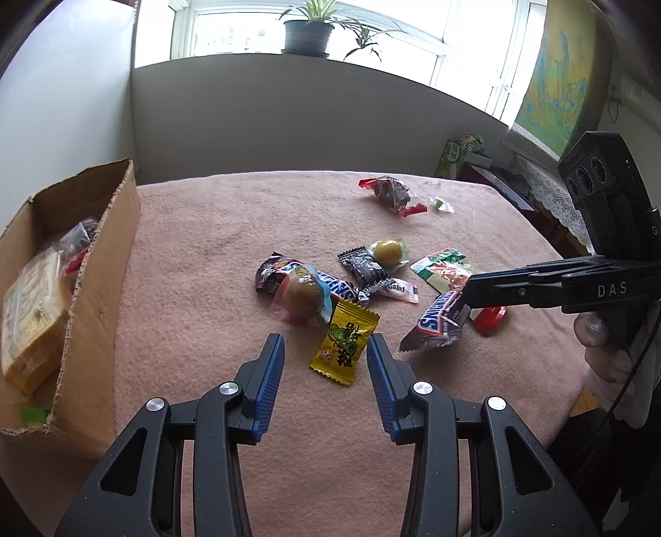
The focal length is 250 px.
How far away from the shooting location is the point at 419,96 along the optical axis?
0.684 meters

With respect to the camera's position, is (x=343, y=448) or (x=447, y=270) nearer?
(x=343, y=448)

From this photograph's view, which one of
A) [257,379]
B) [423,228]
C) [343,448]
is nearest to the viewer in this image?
[257,379]

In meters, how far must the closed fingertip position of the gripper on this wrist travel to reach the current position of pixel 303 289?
0.035

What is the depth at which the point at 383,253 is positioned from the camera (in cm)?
21.8

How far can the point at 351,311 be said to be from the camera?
157 millimetres

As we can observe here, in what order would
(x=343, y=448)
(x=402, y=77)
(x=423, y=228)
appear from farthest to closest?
(x=402, y=77)
(x=423, y=228)
(x=343, y=448)

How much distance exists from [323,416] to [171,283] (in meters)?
0.144

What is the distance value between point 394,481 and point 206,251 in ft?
0.711

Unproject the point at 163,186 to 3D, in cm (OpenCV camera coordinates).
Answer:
(-20.5, -11.1, 26.1)

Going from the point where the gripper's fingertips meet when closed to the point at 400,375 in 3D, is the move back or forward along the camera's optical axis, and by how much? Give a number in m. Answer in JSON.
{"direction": "back", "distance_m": 0.045}

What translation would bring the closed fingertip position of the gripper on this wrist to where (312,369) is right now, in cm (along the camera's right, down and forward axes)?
(-0.8, 2.3, 1.6)

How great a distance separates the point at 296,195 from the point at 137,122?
632 mm

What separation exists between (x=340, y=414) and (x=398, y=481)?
2.16 inches

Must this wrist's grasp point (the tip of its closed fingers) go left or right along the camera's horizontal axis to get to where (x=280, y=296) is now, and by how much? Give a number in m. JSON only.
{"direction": "left", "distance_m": 0.030}

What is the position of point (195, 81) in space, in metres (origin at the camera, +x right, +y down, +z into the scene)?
(-0.351, -0.518, 0.466)

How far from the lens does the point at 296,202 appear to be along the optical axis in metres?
0.274

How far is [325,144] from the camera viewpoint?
0.745m

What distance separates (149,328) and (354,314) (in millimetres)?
140

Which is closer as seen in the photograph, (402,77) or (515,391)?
(515,391)

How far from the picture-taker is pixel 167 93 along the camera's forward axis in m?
0.457

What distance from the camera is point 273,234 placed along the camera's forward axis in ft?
0.754

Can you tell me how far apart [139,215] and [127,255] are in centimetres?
6.6

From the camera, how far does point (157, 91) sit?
438mm

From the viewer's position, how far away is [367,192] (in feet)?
1.057

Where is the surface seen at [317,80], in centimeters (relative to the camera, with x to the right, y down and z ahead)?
(-2.3, -56.0, 58.0)

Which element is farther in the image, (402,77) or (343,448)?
(402,77)
